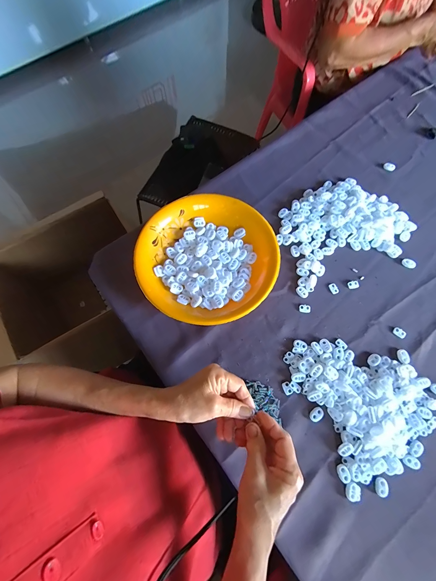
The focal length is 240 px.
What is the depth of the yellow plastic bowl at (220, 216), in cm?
42.5
